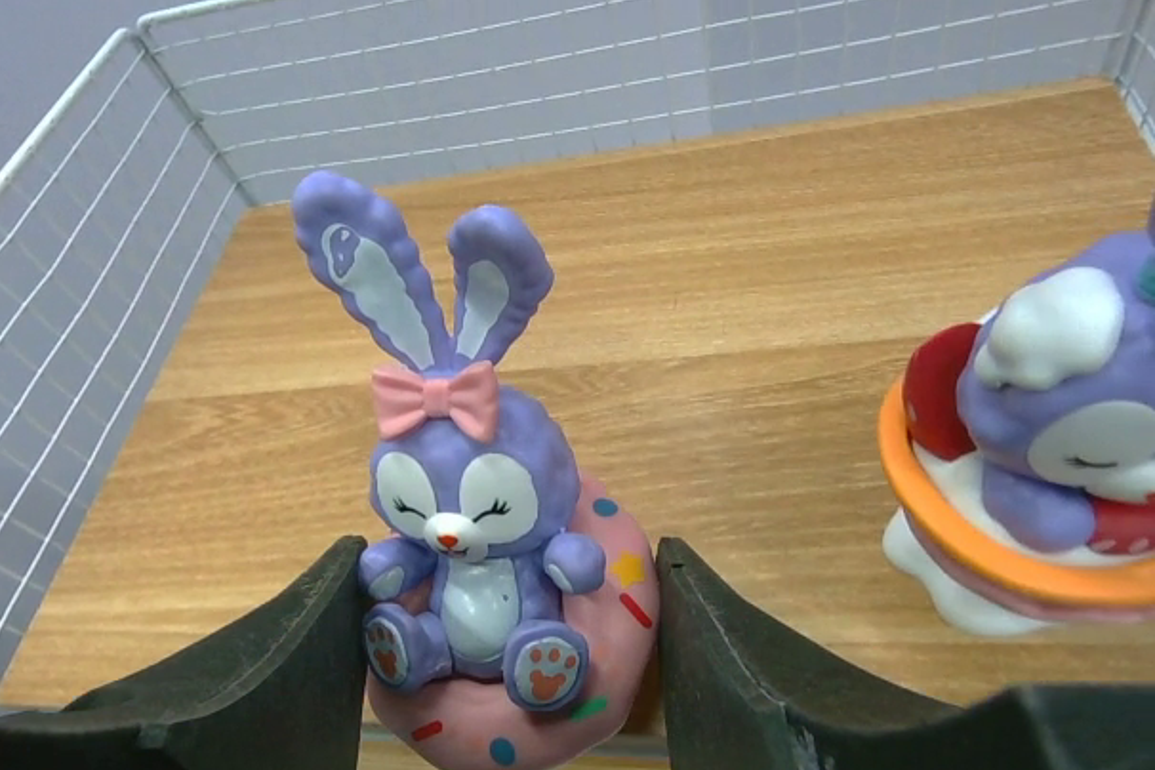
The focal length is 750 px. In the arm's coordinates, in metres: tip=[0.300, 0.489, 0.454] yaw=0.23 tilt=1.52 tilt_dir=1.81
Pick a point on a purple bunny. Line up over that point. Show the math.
Purple bunny: at (1054, 389)
Spot straight below the gripper: (519, 554)
Gap right in the image ≈ 0.079 m
Gap up in the image ≈ -0.018 m, after correcting for the viewing angle (in raw pixels, the point is above the landing spot)
Image right, in the arm's axes = (cos(yaw), sin(yaw)) = (cos(0.23), sin(0.23)) = (0.974, 0.228)
Image up, in the arm's axes = (-sin(yaw), cos(yaw)) = (-0.228, 0.974)
Move = gap right × image right + gap up × image up = 0.079 × (0.974, 0.228) + (-0.018) × (-0.228, 0.974) = (0.081, 0.000) m
New position = tip + move = (0.300, 0.489) + (0.081, 0.000) = (0.381, 0.489) m
Length of the move = √(0.081² + 0.000²) = 0.081 m
Lined up already (within 0.02 m)? 0.081 ≥ 0.02, so no
